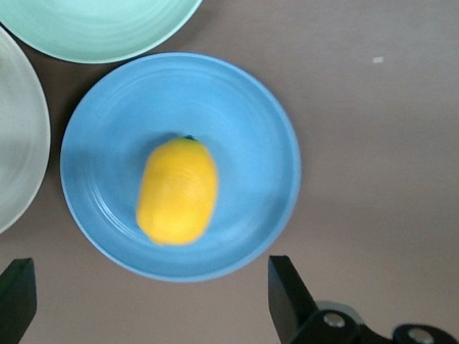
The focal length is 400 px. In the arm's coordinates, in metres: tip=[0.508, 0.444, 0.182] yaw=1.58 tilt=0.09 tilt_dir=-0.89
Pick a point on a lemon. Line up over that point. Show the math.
Lemon: pixel (179, 190)
Going straight down, the gripper lands at: (175, 167)
Gap right in the image ≈ 0.003 m
Gap up in the image ≈ -0.016 m
Image right, in the arm's axes = (cos(yaw), sin(yaw)) = (cos(1.58), sin(1.58)) = (-0.009, 1.000)
Image up, in the arm's axes = (-sin(yaw), cos(yaw)) = (-1.000, -0.009)
Move = gap right · image right + gap up · image up = 0.003 · (-0.009, 1.000) + (-0.016) · (-1.000, -0.009) = (0.016, 0.003) m
Target = tip + move = (0.508, 0.444) + (0.016, 0.003) = (0.524, 0.447) m
Distance to move = √(0.016² + 0.003²) = 0.016 m
Lined up to begin with (within 0.02 m)? 0.016 < 0.02, so yes
